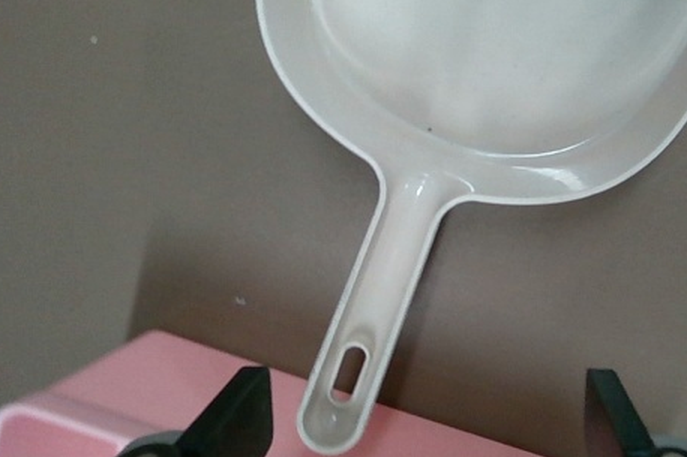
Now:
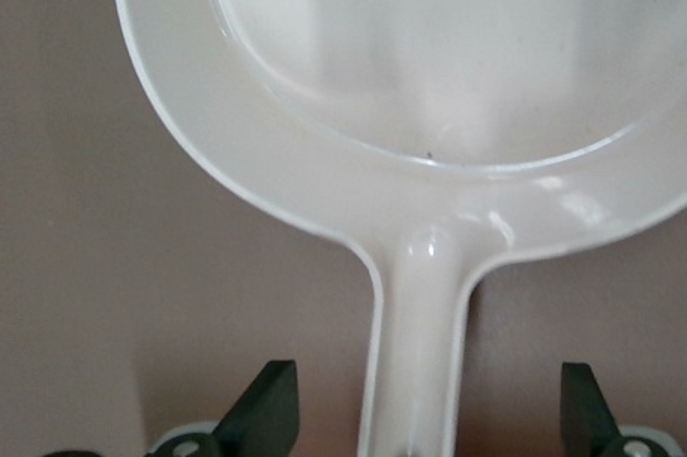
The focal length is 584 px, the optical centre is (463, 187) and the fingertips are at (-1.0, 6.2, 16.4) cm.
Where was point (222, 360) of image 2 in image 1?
[221, 252]
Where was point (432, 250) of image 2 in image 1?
[421, 190]
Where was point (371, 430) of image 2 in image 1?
[347, 303]
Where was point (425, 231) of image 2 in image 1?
[419, 174]
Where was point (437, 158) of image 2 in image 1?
[434, 132]
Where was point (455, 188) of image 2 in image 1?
[443, 155]
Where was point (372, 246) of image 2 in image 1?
[384, 168]
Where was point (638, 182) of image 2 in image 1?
[573, 176]
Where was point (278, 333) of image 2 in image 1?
[275, 240]
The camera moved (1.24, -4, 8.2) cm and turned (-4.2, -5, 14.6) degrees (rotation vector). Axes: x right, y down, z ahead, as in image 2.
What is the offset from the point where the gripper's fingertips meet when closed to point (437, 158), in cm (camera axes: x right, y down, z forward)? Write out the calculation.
Match in image 1: (434, 132)
Lens distortion: small
Without the rotation = (434, 132) rotated by (4.2, 5, -14.6) degrees = (466, 92)
Shift in y = 92 - 158 = -66 px
Pixels from centre = 92 - 187 = -95 px
Depth = (focal length * move down - pixels from centre * move ahead) / shift = (584 * (-4) - (-95) * 8.2) / (-66) = (-2336 - (-779)) / (-66) = -1557 / (-66) = 23.6 cm
Right of the camera = (x - centre x) * depth / focal length = (437 - 463) * 23.6 / 584 = -1.1 cm
Down from the camera = (y - centre y) * depth / focal length = (158 - 187) * 23.6 / 584 = -1.2 cm
From the fingertips = (right, down, depth) - fingertips = (-1.1, -1.2, 23.6) - (-1.0, 6.2, 16.4) = (-0.1, -7.4, 7.2) cm
Between the fingers? no
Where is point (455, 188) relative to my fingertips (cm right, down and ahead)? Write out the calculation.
Match in image 1: (443, 155)
Lens distortion: small
Without the rotation = (443, 155) rotated by (4.2, 5, -14.6) degrees = (481, 112)
Shift in y = 112 - 188 = -76 px
Pixels from centre = 112 - 187 = -75 px
Depth = (focal length * move down - pixels from centre * move ahead) / shift = (584 * (-4) - (-75) * 8.2) / (-76) = (-2336 - (-615)) / (-76) = -1721 / (-76) = 22.6 cm
Right of the camera = (x - centre x) * depth / focal length = (455 - 463) * 22.6 / 584 = -0.3 cm
Down from the camera = (y - centre y) * depth / focal length = (188 - 187) * 22.6 / 584 = 0.0 cm
From the fingertips = (right, down, depth) - fingertips = (-0.3, 0.0, 22.6) - (-1.0, 6.2, 16.4) = (0.7, -6.2, 6.2) cm
Between the fingers? no
